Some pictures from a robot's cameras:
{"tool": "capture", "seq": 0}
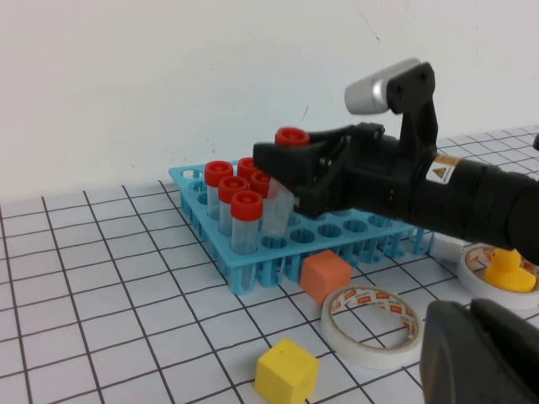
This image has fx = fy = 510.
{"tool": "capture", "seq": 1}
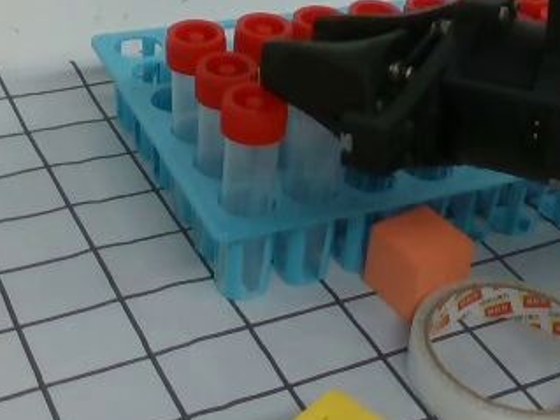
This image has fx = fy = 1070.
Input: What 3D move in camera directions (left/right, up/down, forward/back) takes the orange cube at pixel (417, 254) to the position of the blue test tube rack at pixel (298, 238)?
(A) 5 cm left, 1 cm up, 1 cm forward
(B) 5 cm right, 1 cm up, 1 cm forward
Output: (A) 5 cm left, 1 cm up, 1 cm forward
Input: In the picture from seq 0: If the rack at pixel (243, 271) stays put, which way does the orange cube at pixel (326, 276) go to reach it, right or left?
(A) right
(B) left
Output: (B) left
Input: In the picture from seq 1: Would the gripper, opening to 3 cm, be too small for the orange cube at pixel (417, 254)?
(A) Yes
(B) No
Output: (A) Yes
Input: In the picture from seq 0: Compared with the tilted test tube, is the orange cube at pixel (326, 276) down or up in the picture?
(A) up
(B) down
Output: (B) down
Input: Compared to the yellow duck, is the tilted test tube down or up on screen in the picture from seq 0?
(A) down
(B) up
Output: (B) up
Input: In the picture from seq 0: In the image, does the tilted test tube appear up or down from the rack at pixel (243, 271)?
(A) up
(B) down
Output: (A) up
